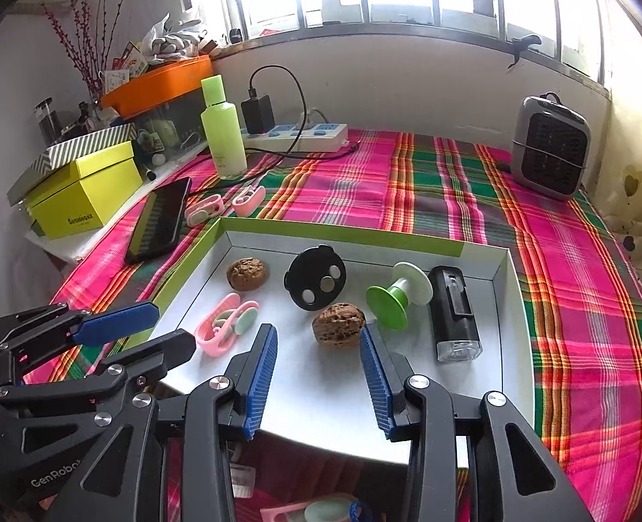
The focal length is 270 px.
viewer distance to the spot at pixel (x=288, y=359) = 0.161m
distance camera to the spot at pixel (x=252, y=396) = 0.073m
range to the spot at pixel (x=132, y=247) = 0.260m
